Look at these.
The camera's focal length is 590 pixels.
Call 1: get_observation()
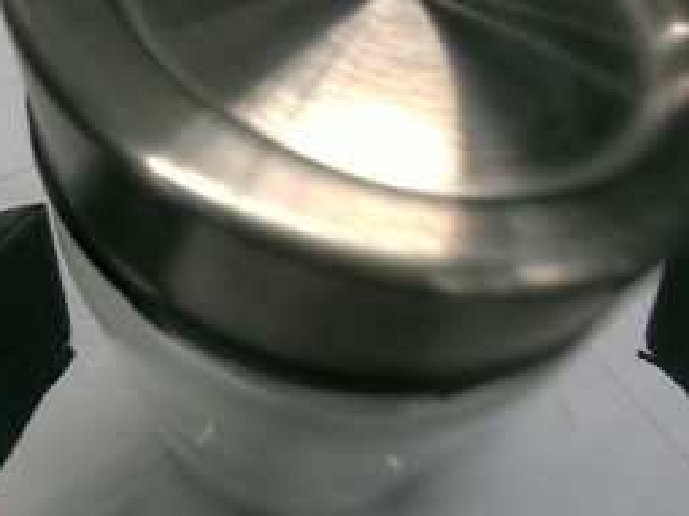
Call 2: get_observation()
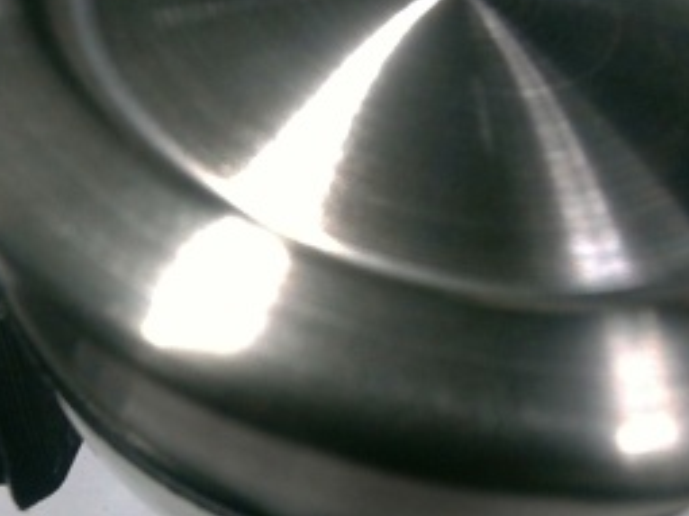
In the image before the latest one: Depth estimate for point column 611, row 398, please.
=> approx. 0.15 metres
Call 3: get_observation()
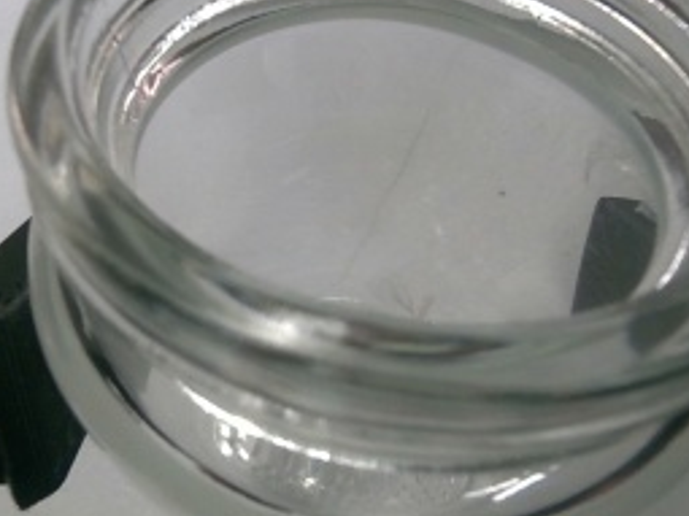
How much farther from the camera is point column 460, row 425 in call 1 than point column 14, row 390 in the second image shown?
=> 0.06 metres
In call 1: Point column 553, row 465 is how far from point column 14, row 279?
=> approx. 0.12 metres
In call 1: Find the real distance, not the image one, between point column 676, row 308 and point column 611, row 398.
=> approx. 0.08 metres
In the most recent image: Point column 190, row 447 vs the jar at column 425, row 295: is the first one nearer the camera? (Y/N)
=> Y
